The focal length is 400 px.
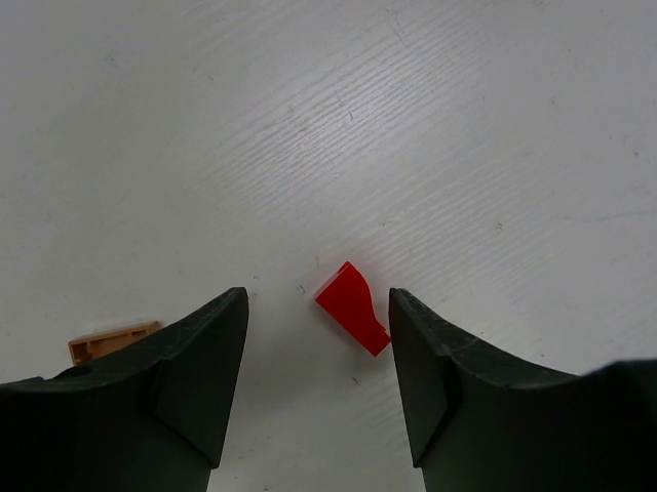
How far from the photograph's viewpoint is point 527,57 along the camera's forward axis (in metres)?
0.159

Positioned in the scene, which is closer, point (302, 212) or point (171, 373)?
point (171, 373)

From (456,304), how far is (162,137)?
13.6 centimetres

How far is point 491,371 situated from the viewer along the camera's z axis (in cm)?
7.0

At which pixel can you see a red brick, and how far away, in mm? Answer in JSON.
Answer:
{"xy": [354, 309], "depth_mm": 152}

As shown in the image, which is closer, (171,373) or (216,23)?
(171,373)

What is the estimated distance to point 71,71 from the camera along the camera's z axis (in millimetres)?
155

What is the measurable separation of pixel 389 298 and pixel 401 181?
1.85 inches

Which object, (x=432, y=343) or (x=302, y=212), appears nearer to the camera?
(x=432, y=343)

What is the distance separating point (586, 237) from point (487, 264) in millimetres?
43

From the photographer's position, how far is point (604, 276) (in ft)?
0.546

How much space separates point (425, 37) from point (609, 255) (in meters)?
0.117

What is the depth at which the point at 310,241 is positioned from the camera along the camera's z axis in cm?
16.2

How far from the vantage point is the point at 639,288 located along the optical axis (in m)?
0.167

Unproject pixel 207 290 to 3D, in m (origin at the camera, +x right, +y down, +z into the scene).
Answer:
(-0.050, 0.016, 0.162)

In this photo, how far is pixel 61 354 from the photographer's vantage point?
0.532 ft

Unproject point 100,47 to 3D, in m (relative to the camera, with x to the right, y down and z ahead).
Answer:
(-0.090, -0.079, 0.155)

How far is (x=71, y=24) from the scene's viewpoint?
15.4cm
